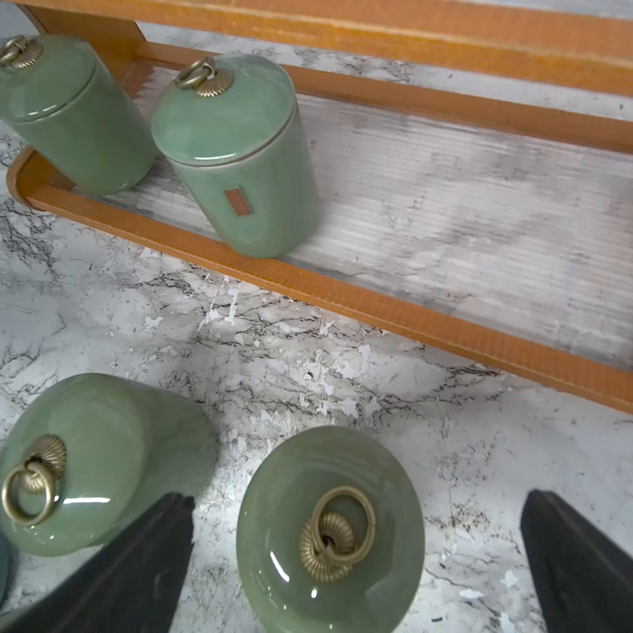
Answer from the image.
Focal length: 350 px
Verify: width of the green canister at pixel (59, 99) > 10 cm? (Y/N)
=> N.
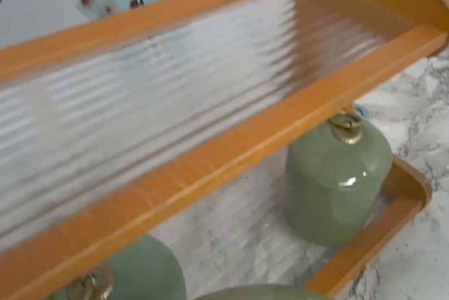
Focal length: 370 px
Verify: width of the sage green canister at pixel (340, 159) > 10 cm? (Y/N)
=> N.
